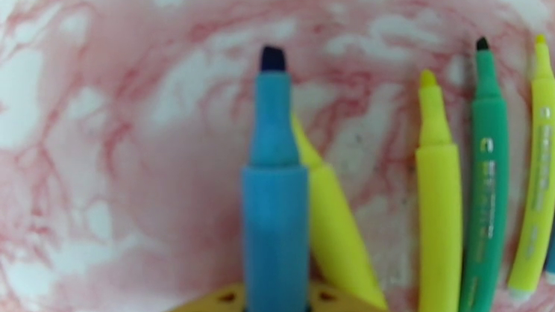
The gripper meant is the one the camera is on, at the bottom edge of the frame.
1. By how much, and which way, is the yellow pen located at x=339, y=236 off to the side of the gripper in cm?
Right by 1.4 cm
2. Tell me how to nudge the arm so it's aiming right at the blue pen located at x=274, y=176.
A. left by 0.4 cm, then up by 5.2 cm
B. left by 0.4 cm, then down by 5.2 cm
A
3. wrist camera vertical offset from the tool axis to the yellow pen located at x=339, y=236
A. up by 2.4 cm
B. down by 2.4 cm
A
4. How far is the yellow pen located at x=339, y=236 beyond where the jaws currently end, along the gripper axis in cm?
0.6 cm
